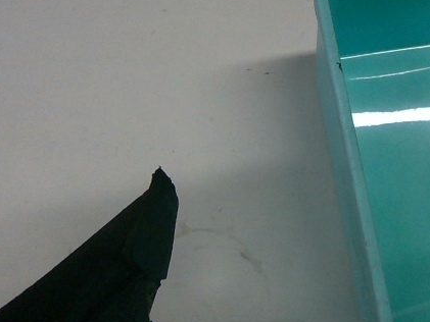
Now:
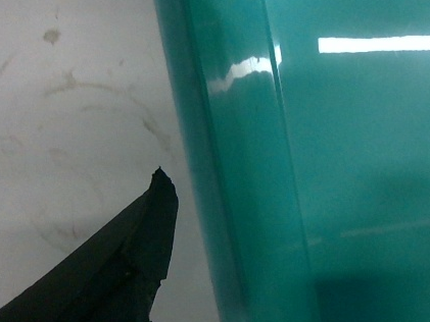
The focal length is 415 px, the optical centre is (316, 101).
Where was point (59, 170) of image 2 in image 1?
[181, 299]
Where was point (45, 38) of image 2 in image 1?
hidden
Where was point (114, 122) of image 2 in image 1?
[219, 256]
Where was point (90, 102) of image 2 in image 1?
[200, 243]
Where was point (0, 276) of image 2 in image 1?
out of view
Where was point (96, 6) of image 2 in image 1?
[198, 171]
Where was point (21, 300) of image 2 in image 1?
on the gripper
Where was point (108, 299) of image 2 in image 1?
on the gripper
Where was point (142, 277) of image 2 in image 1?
on the gripper
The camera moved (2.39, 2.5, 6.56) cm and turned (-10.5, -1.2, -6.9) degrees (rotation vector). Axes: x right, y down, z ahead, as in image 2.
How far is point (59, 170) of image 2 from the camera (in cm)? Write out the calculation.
In image 1: (181, 299)
Lens distortion: small
Without the rotation = (181, 299) rotated by (10.5, 1.2, 6.9) degrees = (182, 196)
Shift in x = 182 - 59 = 123 px
Pixels from centre = 182 - 316 = -134 px
Depth = (focal length * move right - pixels from centre * move ahead) / shift = (415 * 2.39 - (-134) * 6.56) / 123 = (991.85 - (-879.04)) / 123 = 1870.89 / 123 = 15.2 cm
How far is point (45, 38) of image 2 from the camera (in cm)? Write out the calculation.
In image 1: hidden, so can't triangulate
Depth by eye: about 15.3 cm
